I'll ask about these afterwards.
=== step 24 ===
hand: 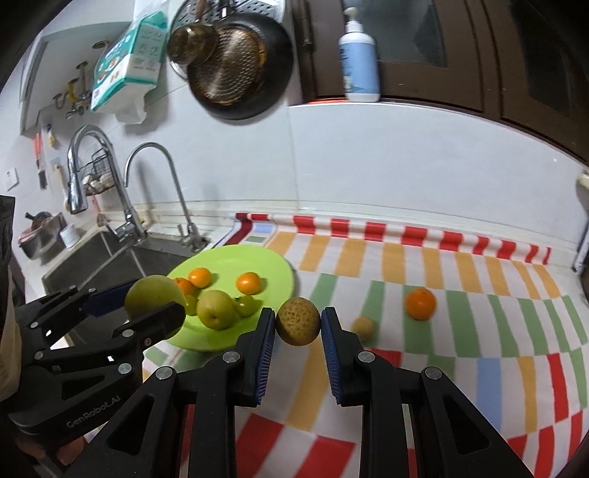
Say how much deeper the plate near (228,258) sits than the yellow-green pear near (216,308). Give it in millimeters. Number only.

137

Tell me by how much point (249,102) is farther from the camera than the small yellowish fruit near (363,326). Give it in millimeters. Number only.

87

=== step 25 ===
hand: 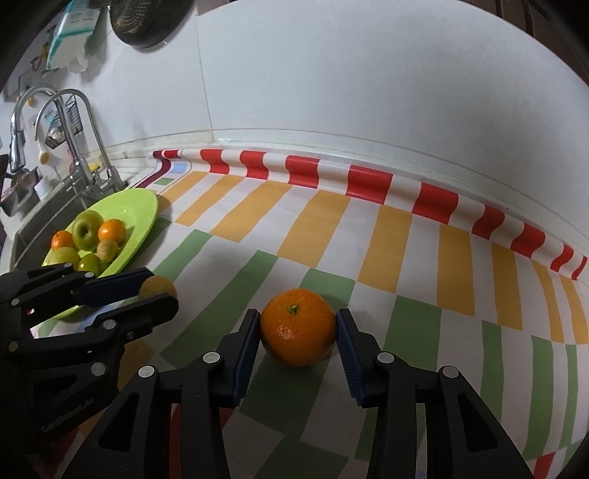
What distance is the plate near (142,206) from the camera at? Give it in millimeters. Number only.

233

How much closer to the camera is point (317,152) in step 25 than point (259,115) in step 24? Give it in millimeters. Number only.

128

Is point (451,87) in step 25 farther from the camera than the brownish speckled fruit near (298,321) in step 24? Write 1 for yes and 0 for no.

1

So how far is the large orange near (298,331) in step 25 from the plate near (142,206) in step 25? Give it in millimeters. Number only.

256

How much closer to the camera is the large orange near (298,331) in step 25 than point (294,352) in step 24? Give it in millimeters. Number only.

137

